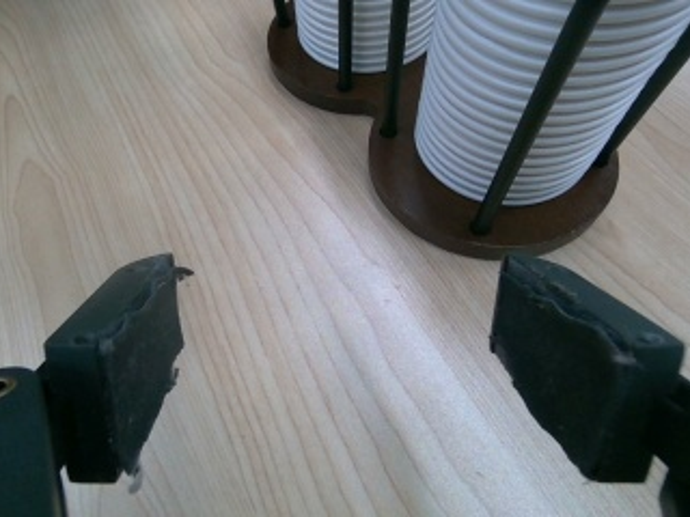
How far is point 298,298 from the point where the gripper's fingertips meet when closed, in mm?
85

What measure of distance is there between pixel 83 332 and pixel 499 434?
0.488 feet

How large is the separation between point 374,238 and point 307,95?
0.295 feet

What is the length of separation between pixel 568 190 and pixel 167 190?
18.2 centimetres

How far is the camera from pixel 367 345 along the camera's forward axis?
0.185 metres

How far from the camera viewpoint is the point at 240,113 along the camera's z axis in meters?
0.249

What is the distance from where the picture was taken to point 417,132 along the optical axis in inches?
8.40

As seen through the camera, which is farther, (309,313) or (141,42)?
(141,42)

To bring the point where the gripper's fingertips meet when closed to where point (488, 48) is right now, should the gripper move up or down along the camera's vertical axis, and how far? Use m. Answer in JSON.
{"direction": "up", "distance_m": 0.071}

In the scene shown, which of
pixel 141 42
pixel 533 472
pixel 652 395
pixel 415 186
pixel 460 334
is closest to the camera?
pixel 652 395

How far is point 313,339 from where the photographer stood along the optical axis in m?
0.187

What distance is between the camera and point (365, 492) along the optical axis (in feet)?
0.525

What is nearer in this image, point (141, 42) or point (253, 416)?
point (253, 416)

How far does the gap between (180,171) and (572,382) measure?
0.668 ft

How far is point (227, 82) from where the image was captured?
10.27 inches

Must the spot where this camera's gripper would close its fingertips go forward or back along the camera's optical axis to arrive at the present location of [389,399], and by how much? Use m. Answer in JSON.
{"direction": "forward", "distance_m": 0.063}

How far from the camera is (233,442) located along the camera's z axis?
16.7 centimetres

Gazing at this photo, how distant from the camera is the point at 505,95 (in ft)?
0.515

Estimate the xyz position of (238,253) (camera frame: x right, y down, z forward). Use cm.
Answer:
(-4.8, -0.2, 20.6)

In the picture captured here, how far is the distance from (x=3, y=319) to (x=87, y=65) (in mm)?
167

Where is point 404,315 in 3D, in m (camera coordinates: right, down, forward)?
(0.023, 0.023, 0.191)

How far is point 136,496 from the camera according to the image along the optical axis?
15.8cm

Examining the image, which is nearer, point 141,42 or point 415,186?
point 415,186

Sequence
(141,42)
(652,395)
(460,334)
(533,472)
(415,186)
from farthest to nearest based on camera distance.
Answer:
1. (141,42)
2. (415,186)
3. (460,334)
4. (533,472)
5. (652,395)

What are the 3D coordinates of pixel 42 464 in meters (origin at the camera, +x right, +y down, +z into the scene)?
(-0.034, 0.023, 0.049)

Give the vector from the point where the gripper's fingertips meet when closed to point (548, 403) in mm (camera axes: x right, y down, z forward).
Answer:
(37, 19, -28)

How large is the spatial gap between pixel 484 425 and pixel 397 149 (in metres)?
0.122
